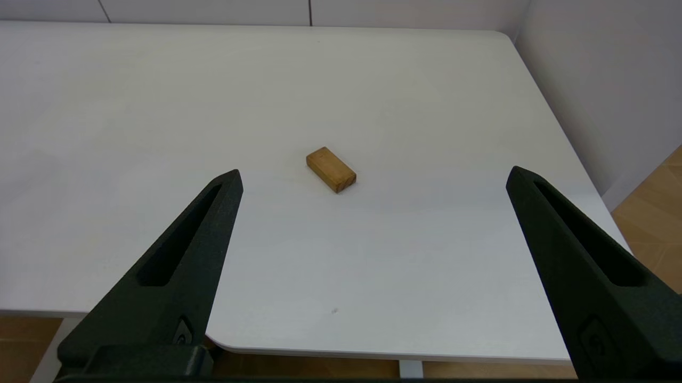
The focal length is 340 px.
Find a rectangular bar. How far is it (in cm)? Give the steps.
Position in the image: (330, 169)
Edges: (321, 179), (340, 159)
Size in the image = sqrt((340 - 321)^2 + (179 - 159)^2) = 28 px
Actual size ≈ 3.2 cm
Distance = focal length * actual size / size in the image = 340 * 3.2 / 28 = 38.9 cm
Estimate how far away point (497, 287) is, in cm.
31.7
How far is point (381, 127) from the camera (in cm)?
47.3
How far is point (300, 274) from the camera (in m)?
0.327
